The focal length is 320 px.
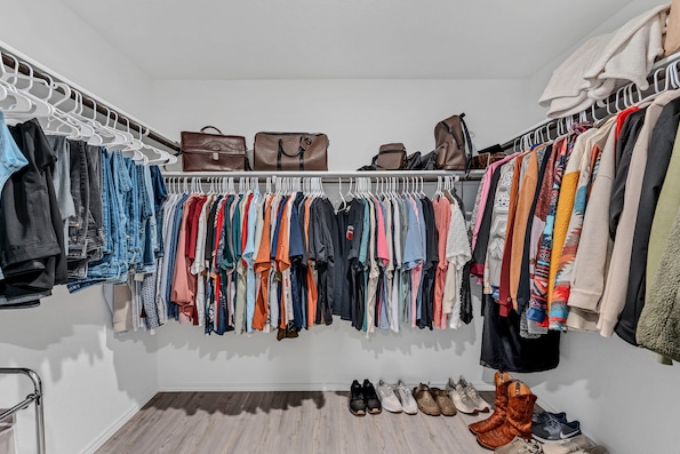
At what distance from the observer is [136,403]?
2.20m

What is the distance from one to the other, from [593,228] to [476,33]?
1466mm

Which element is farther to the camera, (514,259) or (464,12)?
(464,12)

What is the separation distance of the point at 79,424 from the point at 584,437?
2804mm

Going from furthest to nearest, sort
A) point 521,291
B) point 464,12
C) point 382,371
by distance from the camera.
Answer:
point 382,371 → point 464,12 → point 521,291

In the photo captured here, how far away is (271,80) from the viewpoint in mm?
2512

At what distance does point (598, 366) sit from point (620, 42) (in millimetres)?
1663

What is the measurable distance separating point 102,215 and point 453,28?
6.94ft

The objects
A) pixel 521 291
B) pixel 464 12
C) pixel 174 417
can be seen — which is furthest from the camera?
pixel 174 417

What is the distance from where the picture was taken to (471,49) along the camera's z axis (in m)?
2.17

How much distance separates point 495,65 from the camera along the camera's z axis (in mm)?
2373

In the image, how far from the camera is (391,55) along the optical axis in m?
2.20

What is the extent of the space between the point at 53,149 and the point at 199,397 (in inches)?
80.1

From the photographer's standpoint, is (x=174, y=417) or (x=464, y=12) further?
(x=174, y=417)

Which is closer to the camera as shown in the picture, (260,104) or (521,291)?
(521,291)

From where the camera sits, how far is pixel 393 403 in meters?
2.23

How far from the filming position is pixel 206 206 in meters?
2.02

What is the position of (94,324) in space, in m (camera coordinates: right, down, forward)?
(-1.45, 0.57, 1.83)

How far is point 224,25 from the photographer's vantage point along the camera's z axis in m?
1.86

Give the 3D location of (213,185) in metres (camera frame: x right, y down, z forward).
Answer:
(-0.91, -0.29, 2.24)

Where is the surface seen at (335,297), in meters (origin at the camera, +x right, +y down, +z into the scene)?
(-0.03, 0.46, 2.05)

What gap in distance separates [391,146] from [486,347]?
4.80 ft

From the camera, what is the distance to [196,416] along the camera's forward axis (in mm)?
2149
